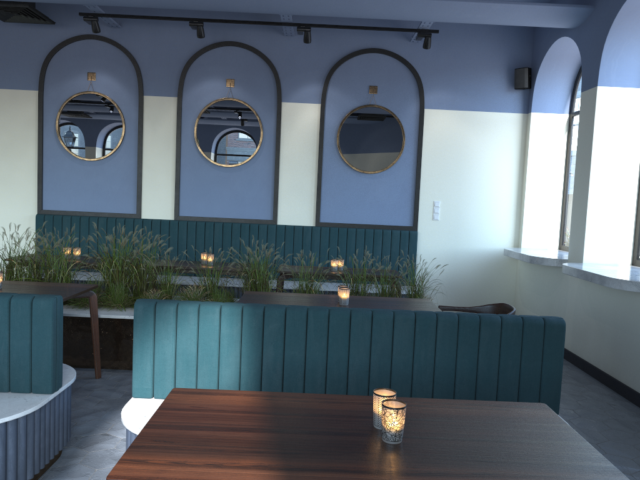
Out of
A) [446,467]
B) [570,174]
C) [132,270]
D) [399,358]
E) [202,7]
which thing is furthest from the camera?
[570,174]

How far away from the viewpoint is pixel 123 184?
22.9 ft

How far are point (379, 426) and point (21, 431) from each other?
1822mm

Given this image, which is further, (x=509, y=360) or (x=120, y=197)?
(x=120, y=197)

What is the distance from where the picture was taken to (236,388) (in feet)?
9.27

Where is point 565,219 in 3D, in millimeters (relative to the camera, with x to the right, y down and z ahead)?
(3043, -259, 6859)

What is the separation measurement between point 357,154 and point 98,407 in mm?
4329

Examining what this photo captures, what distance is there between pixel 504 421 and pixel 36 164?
264 inches

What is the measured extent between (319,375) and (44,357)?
4.59ft

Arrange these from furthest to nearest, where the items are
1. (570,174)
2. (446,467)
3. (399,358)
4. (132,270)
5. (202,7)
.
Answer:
(570,174)
(202,7)
(132,270)
(399,358)
(446,467)

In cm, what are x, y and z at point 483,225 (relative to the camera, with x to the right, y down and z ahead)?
(208, -19, 705)

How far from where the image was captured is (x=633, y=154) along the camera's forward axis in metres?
5.28

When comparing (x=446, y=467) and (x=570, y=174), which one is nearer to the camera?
(x=446, y=467)

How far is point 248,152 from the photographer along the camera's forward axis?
694cm

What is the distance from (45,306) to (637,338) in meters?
4.25

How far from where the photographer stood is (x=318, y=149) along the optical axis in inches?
274

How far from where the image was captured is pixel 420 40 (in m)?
6.80

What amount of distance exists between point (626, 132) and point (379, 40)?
3.06 m

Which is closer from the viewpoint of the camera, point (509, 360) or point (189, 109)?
point (509, 360)

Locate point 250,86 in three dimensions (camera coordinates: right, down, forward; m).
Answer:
(-0.87, -1.91, 6.90)

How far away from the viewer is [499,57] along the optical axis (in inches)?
271

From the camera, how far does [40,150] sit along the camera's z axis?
22.7ft

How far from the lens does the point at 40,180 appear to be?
6940 millimetres
